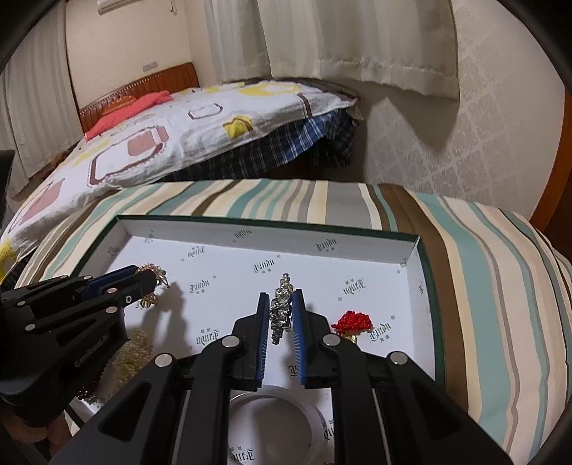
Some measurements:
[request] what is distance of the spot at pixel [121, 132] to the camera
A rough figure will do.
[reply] I'd say 0.67 meters.
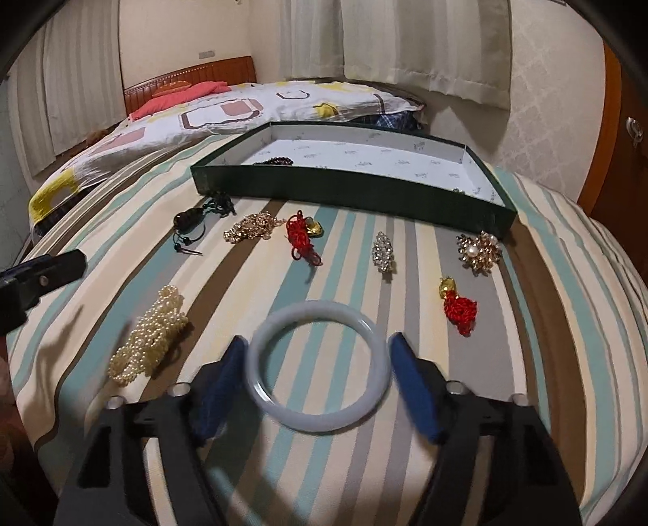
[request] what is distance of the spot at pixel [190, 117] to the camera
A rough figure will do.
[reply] I'd say 0.57 meters.
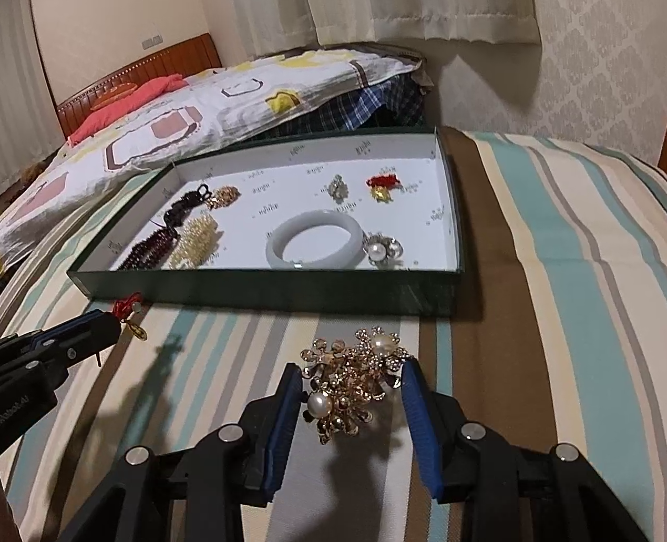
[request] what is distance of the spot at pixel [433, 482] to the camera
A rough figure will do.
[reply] I'd say 0.06 meters.
